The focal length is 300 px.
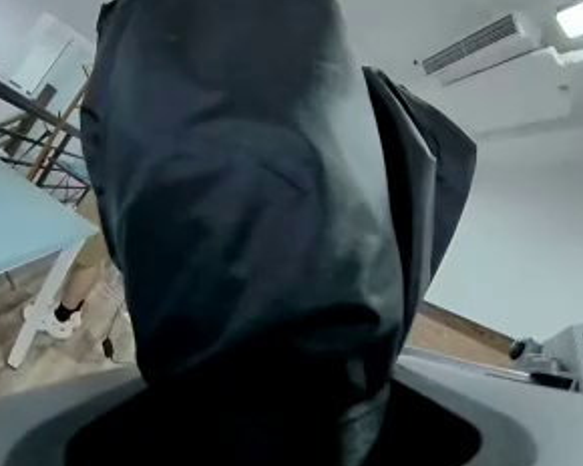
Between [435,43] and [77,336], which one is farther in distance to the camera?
[435,43]

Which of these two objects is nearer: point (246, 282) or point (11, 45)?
point (246, 282)

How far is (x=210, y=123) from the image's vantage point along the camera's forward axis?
0.078m

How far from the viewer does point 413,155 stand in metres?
0.102

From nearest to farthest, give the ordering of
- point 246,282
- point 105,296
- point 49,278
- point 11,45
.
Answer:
point 246,282
point 49,278
point 105,296
point 11,45

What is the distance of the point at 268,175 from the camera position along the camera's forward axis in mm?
78

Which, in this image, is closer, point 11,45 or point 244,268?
point 244,268

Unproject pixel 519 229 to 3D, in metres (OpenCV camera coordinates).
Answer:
(2.149, 0.000, 2.515)

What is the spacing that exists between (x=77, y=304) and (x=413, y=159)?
184.6 centimetres

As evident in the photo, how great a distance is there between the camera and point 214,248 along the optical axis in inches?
3.09

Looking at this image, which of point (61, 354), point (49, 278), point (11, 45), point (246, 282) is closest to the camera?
point (246, 282)

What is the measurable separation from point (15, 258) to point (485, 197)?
3556 millimetres

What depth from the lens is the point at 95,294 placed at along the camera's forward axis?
2.119 meters

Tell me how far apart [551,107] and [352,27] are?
2.093 meters

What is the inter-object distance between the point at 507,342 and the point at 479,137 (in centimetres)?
199.4

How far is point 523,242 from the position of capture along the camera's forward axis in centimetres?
246.2

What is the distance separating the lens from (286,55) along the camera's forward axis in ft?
0.268

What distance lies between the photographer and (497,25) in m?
1.483

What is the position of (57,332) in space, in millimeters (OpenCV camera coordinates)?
(-1272, 570, 1377)

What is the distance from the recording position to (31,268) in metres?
1.721

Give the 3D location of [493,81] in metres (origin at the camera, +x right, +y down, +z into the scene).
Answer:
(1.542, -1.118, 1.910)

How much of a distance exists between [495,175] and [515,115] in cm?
81.7

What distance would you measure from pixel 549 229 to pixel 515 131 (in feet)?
3.020
